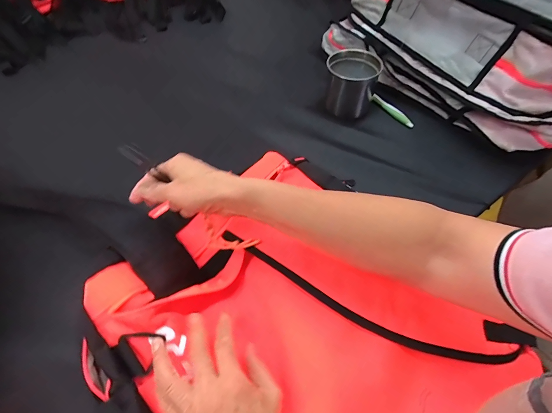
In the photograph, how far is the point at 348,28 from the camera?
69.9cm

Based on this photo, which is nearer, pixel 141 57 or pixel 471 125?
pixel 471 125

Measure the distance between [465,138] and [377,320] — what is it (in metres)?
0.426

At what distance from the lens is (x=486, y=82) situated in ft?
1.781

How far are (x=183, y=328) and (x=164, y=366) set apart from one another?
54 mm

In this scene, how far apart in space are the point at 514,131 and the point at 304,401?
53.6 cm

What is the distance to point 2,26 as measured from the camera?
29.64 inches

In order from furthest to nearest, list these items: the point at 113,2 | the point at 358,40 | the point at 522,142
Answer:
the point at 113,2 → the point at 358,40 → the point at 522,142

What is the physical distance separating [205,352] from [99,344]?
0.105 m

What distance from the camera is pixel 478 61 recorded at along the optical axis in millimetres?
559

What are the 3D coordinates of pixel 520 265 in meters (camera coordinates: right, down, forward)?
(0.180, 0.043, 0.226)

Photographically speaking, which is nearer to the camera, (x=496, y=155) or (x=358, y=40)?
(x=496, y=155)

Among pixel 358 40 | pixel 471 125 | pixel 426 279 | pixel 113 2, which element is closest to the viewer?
pixel 426 279

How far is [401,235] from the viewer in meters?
0.305

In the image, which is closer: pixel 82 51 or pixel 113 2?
pixel 82 51

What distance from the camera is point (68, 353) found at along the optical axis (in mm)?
391

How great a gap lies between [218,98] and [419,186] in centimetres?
43.6

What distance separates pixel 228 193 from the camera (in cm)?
32.3

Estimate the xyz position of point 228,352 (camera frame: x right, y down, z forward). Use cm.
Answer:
(-4.8, 14.6, 30.7)

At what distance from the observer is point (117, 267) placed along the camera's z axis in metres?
0.343

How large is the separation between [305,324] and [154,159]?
1.799ft

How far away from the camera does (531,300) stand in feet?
0.739

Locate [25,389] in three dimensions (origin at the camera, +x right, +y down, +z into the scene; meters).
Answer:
(-0.294, 0.214, 0.359)
